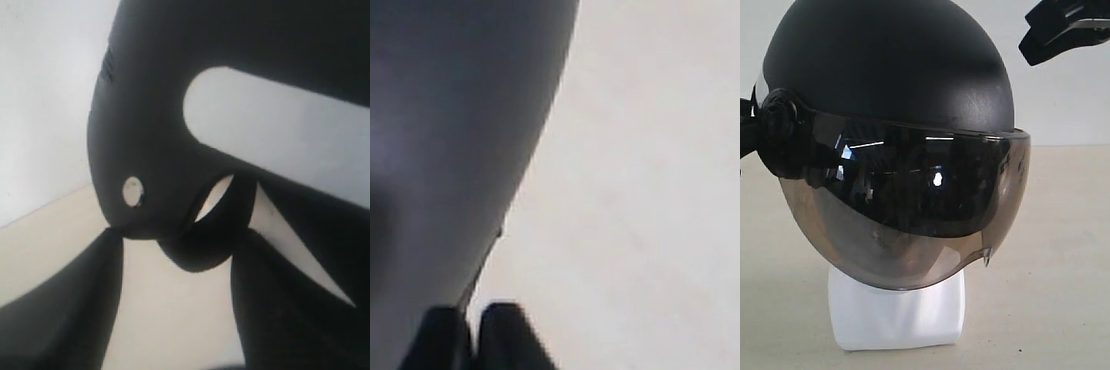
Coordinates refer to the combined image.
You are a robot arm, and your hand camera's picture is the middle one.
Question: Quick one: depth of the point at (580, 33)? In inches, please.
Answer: About 23 in

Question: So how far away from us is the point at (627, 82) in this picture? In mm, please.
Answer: About 564 mm

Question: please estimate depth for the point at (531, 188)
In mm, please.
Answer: About 525 mm

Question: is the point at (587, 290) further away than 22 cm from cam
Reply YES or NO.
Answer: YES

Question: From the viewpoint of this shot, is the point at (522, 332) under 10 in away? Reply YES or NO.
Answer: YES

